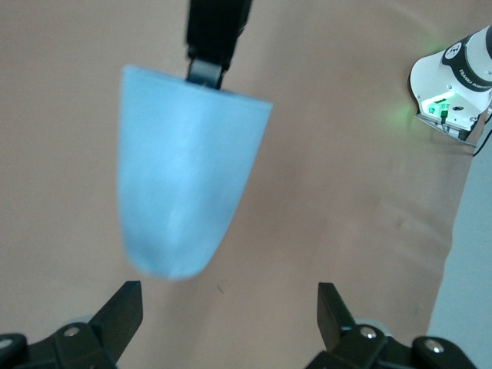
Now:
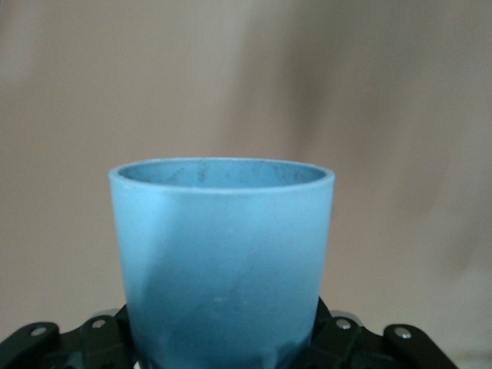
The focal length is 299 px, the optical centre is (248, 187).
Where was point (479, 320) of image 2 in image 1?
out of view
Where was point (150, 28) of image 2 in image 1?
[75, 114]
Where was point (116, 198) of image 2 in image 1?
moved
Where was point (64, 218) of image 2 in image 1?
out of view
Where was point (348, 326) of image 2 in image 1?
on the gripper
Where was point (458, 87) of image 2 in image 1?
[322, 191]
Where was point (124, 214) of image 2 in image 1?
moved
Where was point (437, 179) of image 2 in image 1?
[308, 262]
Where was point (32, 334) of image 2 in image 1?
on the gripper
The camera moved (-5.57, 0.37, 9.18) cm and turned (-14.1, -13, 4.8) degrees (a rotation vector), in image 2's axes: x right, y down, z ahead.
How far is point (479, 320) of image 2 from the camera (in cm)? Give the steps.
Match in image 1: out of view, so can't triangulate
Depth by eye ~ 58.1 cm
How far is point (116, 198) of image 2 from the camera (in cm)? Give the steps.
Match in image 1: it moved, so can't triangulate
Depth by eye ~ 8.9 cm
